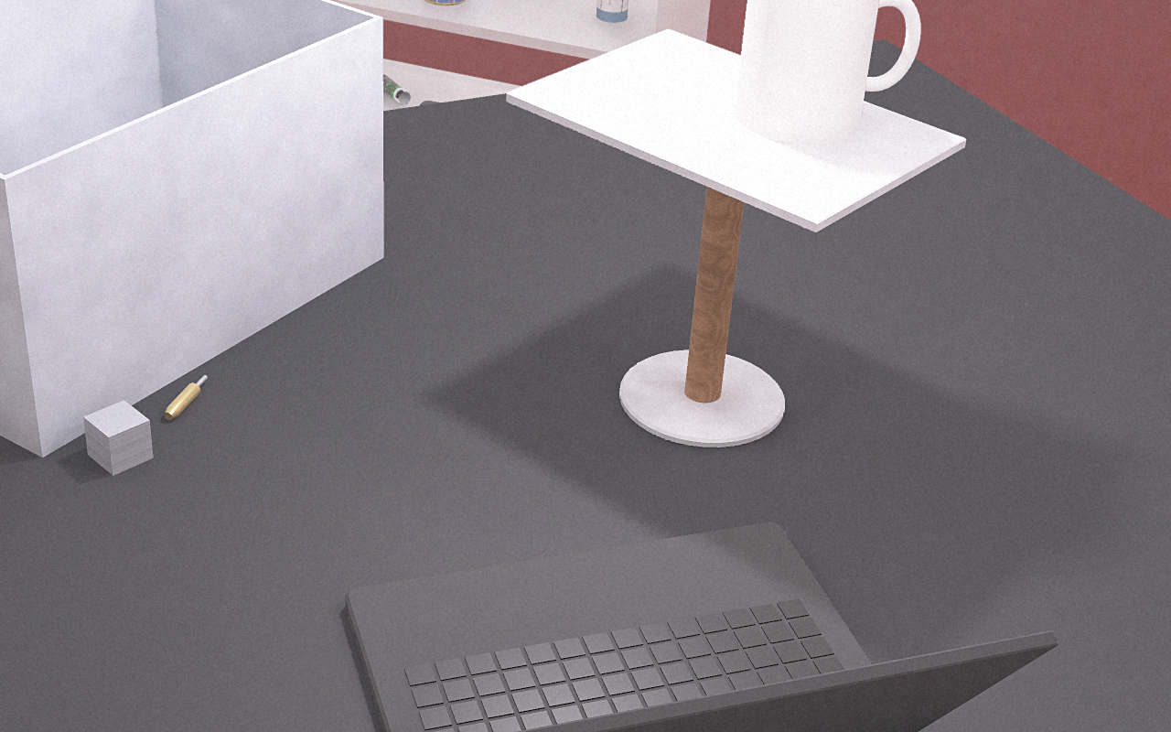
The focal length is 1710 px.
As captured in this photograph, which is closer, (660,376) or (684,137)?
(684,137)

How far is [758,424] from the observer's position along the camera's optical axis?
1296mm

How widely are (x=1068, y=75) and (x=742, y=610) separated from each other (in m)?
3.351

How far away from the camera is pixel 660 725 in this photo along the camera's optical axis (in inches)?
31.90

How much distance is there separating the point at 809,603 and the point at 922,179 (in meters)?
0.689

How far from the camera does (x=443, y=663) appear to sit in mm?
1047

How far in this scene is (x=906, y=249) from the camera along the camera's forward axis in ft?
5.129

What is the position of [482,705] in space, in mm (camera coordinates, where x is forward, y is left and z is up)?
(1020, 61, -202)

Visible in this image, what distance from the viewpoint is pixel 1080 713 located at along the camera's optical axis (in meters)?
1.062

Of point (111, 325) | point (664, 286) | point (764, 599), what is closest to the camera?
point (764, 599)

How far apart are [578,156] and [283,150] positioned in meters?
0.426

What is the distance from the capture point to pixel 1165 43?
14.373 ft

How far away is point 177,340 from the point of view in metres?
1.299

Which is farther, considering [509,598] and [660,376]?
[660,376]

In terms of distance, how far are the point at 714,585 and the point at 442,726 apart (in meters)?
0.220

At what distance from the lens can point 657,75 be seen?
1.253 meters

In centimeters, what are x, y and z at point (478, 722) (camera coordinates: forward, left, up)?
(100.8, 6.3, -20.9)
